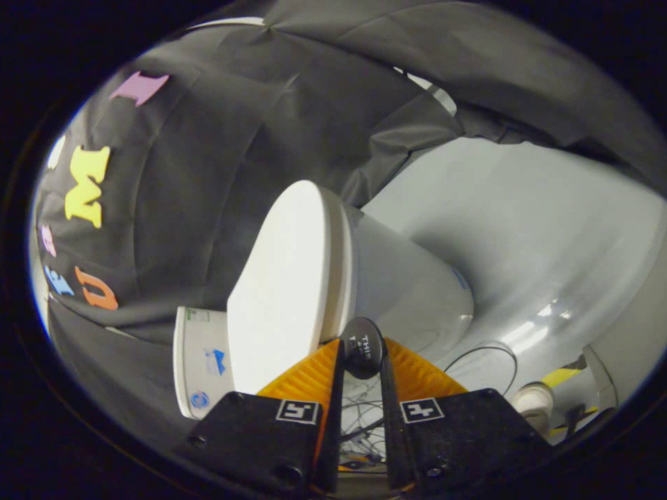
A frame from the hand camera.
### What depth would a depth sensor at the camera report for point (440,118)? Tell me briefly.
57.3 centimetres.

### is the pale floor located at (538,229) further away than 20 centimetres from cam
yes

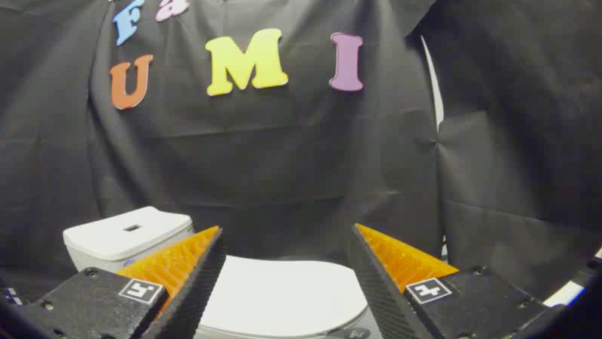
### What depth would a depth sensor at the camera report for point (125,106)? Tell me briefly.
108.6 centimetres.

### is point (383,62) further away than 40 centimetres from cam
yes

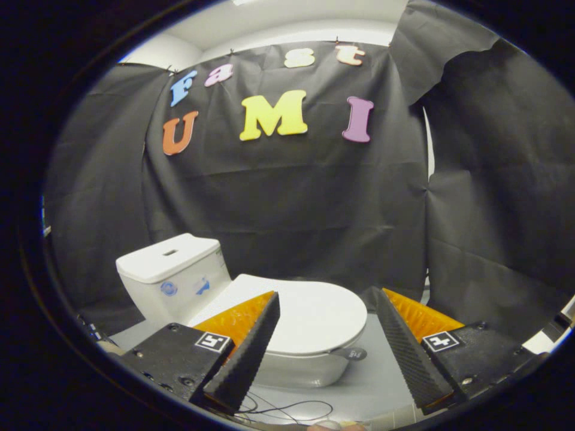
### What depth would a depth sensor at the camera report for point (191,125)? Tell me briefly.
108.8 centimetres.

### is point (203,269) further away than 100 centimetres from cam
no

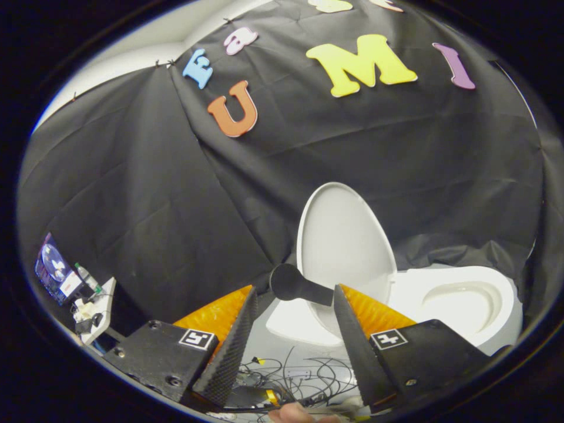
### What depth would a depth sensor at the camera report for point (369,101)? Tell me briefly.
61.2 centimetres.

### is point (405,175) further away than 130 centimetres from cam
no

